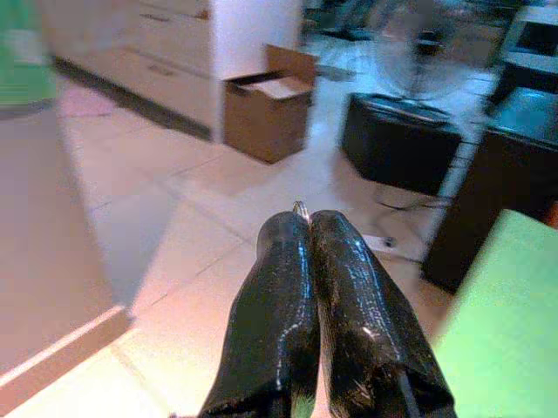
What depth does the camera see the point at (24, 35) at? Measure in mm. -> 461 mm
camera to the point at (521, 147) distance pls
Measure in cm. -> 80.6 cm
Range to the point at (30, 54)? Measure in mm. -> 475 mm
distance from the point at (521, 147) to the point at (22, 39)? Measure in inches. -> 37.8 in
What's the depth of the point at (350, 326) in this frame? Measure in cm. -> 5.9 cm
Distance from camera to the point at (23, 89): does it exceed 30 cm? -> yes
